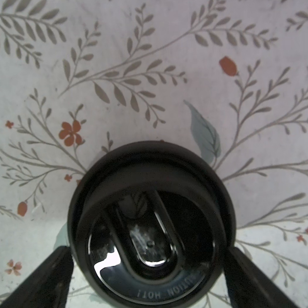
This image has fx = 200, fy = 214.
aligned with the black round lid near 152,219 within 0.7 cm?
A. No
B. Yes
A
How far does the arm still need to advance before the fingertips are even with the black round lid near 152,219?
0.007 m
